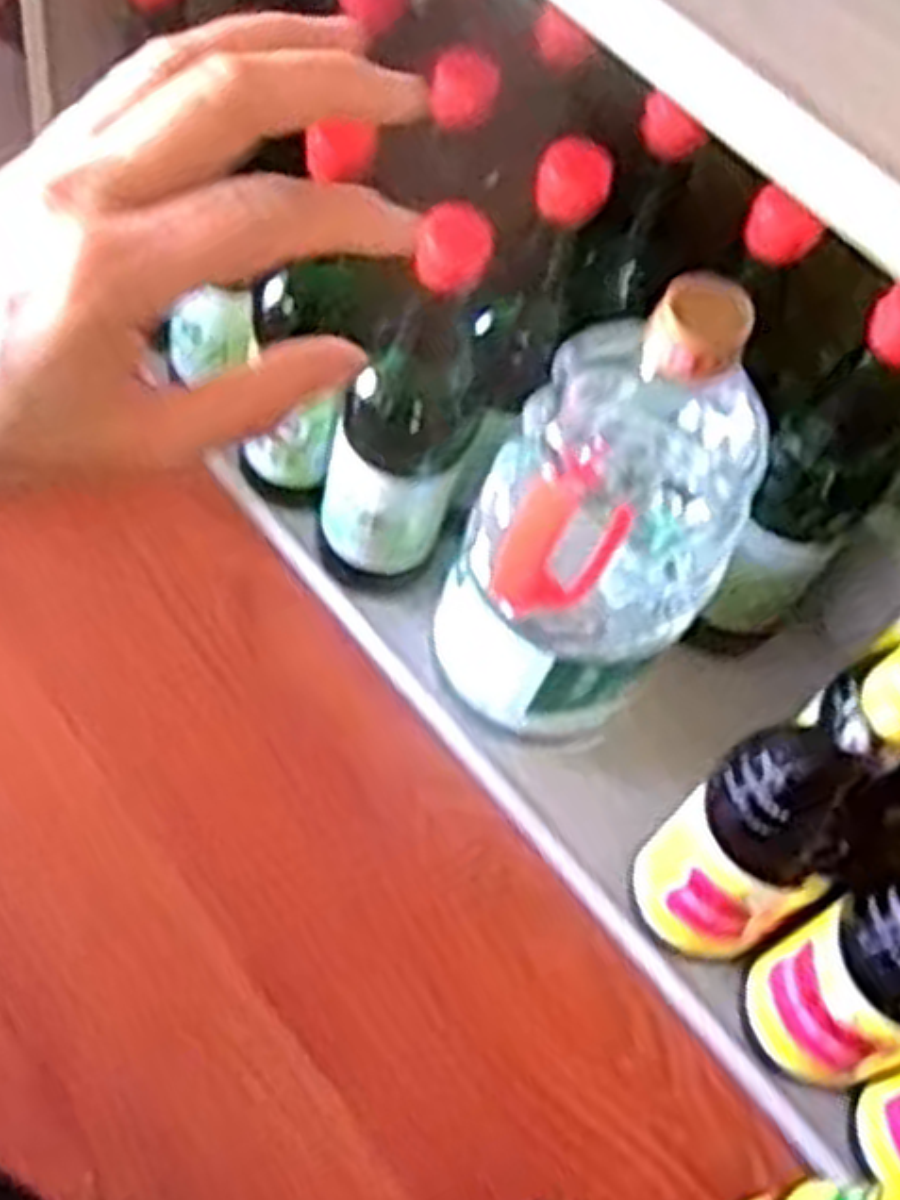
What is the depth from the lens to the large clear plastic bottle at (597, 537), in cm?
60.2
